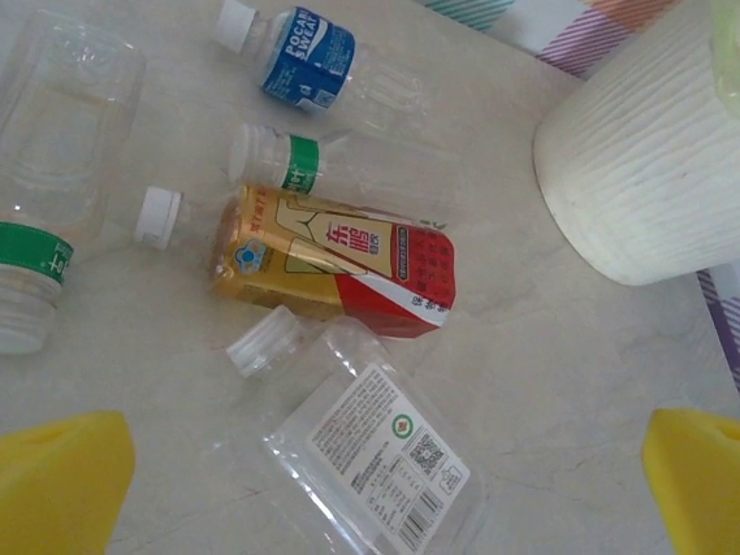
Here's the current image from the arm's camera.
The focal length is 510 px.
hand-frame displacement to the white cap at <236, 18> (m; count right and down and forward as positive): -0.096, -0.060, +0.297
jaw alignment to the white printed label (m; use signs: + is right and down): +0.000, +0.138
forward reach from the fingertips to the white printed label (m): 0.122
